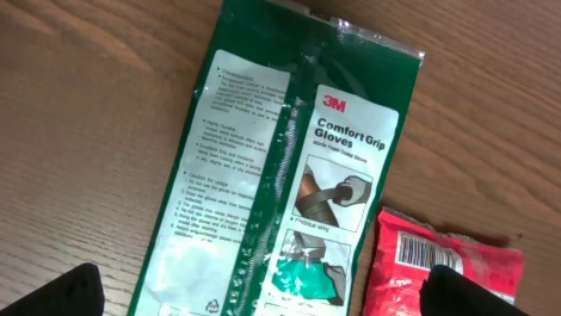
(1) So how far away from us is the glove pack at column 270, row 197 in this picture? (Unit: mm)
Solution: 239 mm
